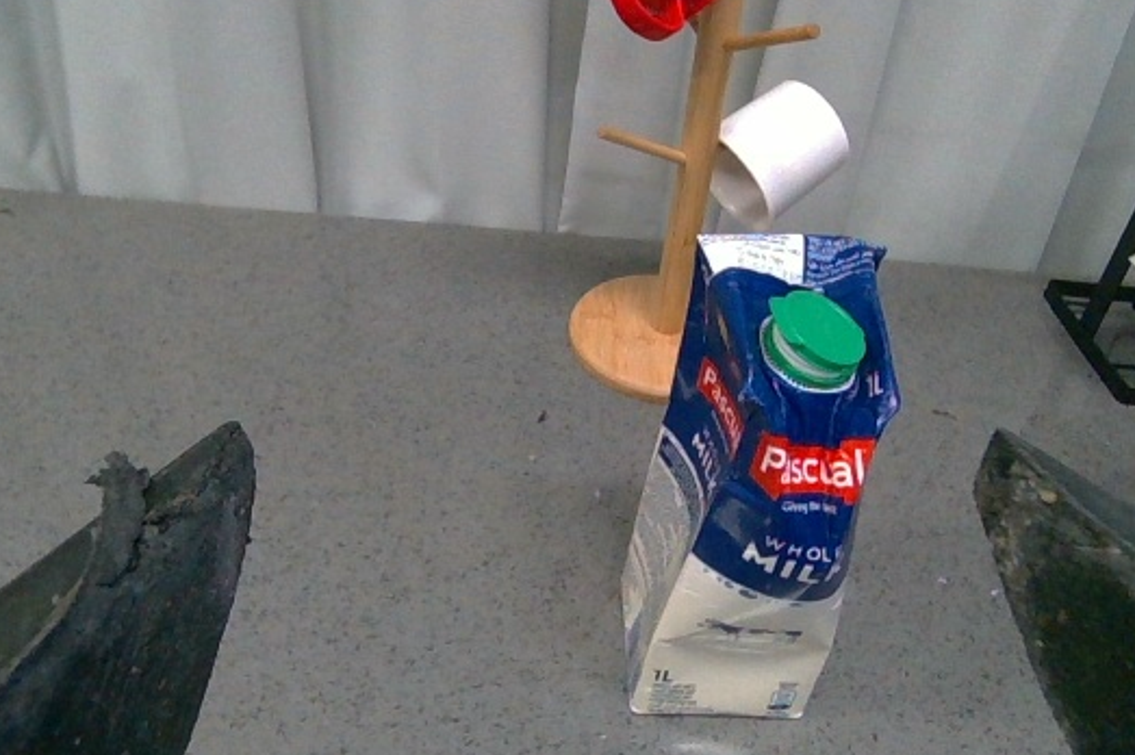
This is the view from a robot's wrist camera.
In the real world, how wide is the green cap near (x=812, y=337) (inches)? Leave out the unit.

1.2

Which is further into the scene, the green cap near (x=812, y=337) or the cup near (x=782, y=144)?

cup

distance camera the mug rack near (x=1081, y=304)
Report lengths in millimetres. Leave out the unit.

653

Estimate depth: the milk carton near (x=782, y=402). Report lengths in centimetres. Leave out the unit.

27.0

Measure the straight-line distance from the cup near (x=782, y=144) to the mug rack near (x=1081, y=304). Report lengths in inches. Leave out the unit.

12.7

